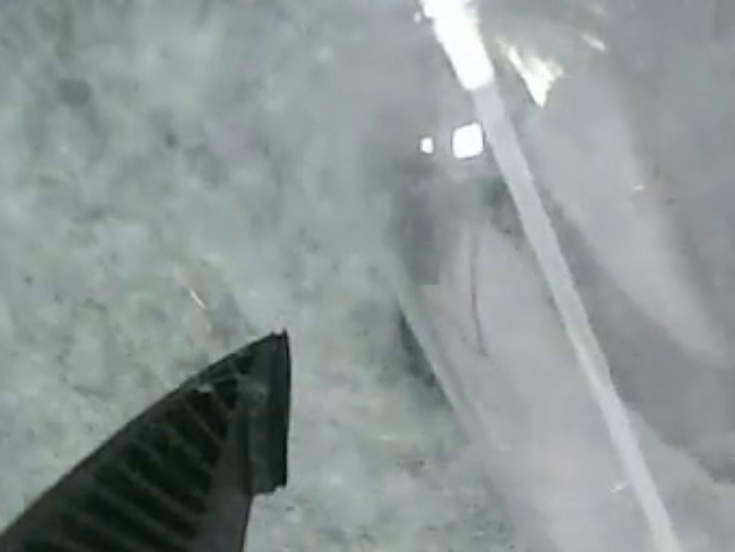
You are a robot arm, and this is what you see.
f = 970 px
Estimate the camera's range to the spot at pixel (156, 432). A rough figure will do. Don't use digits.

eleven centimetres

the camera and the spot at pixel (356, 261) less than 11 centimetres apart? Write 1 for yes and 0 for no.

0

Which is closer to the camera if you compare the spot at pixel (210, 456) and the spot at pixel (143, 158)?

the spot at pixel (210, 456)

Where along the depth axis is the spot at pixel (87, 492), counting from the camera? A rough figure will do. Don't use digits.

ten centimetres

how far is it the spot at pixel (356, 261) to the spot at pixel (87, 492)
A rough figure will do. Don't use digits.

six centimetres

